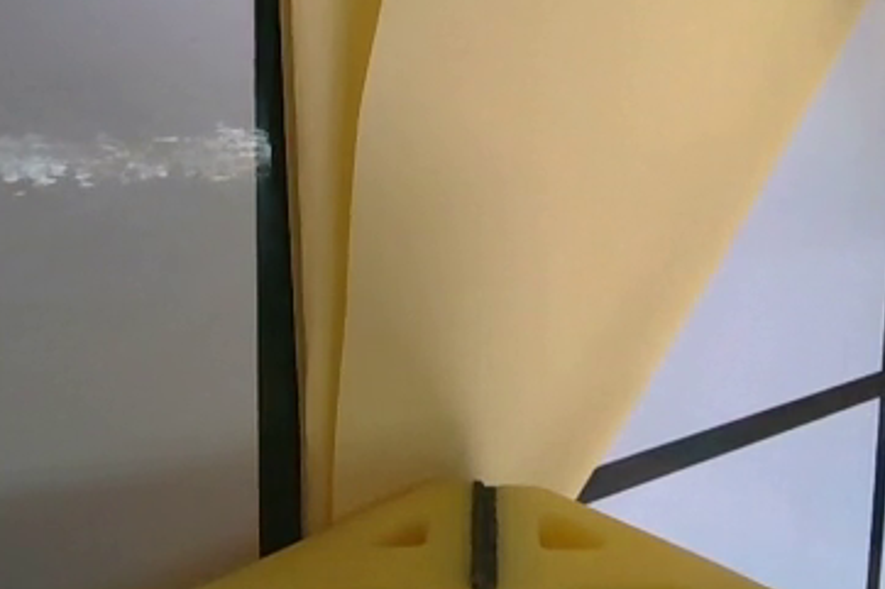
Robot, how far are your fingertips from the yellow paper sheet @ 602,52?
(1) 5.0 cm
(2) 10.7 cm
(1)
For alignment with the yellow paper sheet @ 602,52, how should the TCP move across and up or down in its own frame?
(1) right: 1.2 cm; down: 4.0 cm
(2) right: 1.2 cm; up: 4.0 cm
(2)
